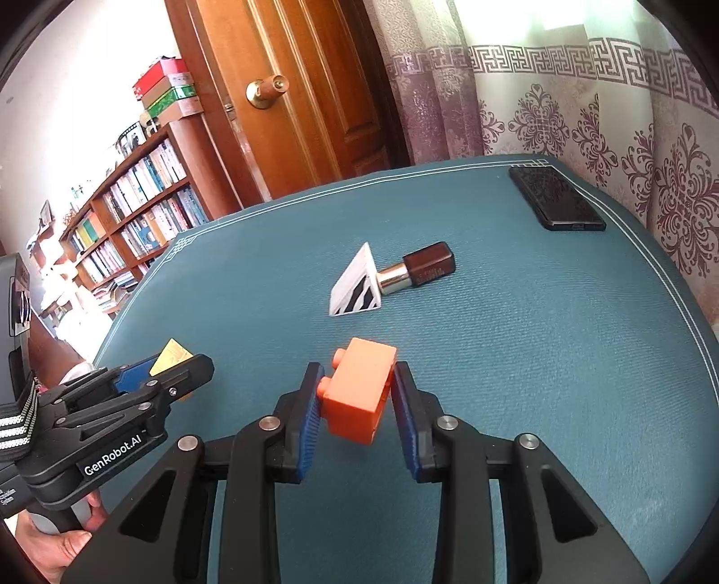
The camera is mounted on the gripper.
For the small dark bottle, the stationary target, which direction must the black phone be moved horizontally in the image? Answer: left
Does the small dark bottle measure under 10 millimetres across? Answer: No.
